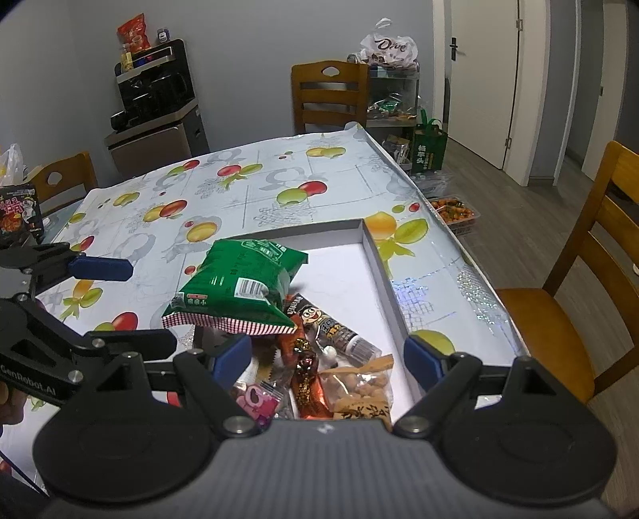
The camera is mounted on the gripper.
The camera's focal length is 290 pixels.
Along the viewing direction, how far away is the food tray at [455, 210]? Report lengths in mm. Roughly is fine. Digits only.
1579

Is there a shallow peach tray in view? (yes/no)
no

